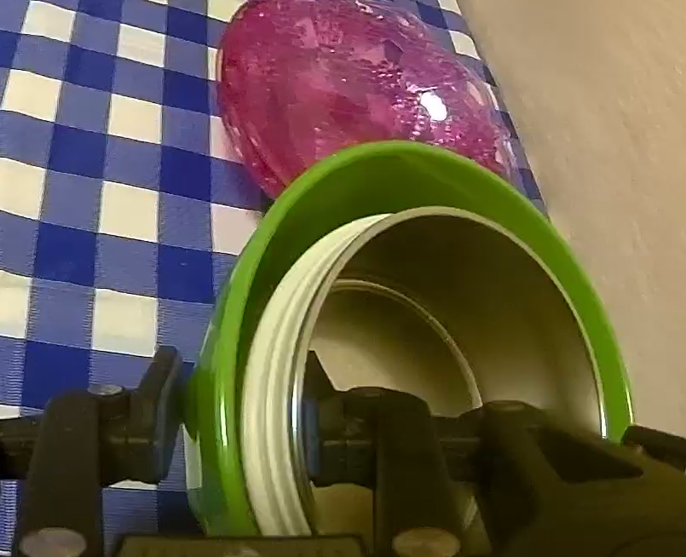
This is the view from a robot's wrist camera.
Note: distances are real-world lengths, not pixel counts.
**Can you measure the point at [380, 278] to the point at [467, 225]?**
Around 3.4cm.

**Distance of the point at [380, 278] from camera < 30cm?**
Yes.

**Depth-wise, which is further back, the point at [485, 454] or the point at [167, 274]?**
The point at [167, 274].

**Check which of the point at [79, 271] and the point at [422, 222] is farther from the camera.**
The point at [79, 271].

**How much distance separates the camera from the point at [441, 240]?**
Around 17.8cm.

**Report the depth value at the point at [467, 225].**
Around 17.2cm.

